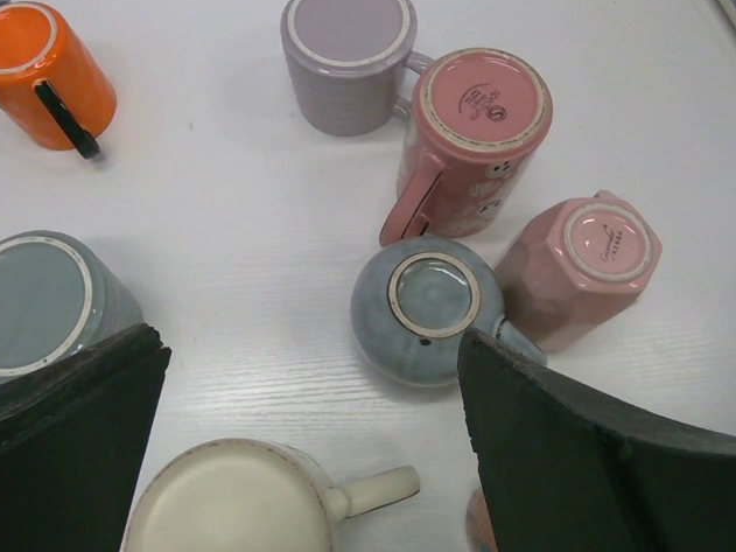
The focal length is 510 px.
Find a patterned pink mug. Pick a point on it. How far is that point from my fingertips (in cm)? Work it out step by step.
Where the fingertips would meet: pixel (307, 333), depth ≈ 14.9 cm
Patterned pink mug: pixel (479, 123), depth ≈ 30.5 cm
Forward = object depth - fingertip depth = 30.5 - 14.9 = 15.6 cm
Right of the fingertips ≈ 9.9 cm
Down from the fingertips ≈ -11.0 cm
Distance = √(forward² + right² + down²) = √(15.6² + 9.9² + (-11.0)²) = 21.5 cm
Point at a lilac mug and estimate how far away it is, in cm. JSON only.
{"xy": [349, 29], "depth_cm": 36.9}
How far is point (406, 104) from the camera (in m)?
0.424
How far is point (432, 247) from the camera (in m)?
0.310
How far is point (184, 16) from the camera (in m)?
0.491
